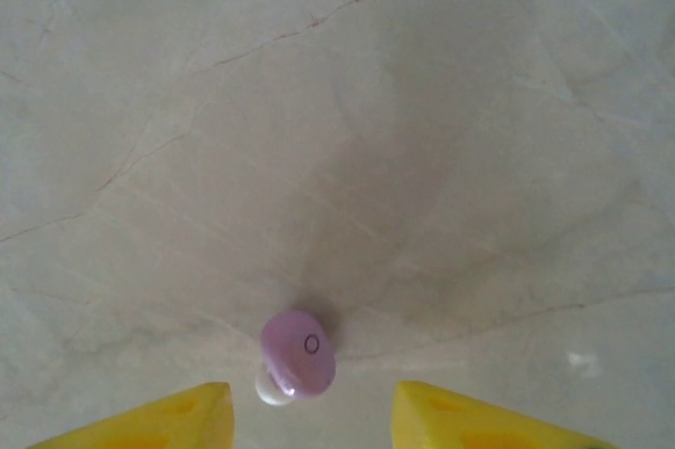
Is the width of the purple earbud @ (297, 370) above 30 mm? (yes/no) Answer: no
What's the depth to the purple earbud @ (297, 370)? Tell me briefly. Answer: The camera is separated from the purple earbud @ (297, 370) by 0.103 m.
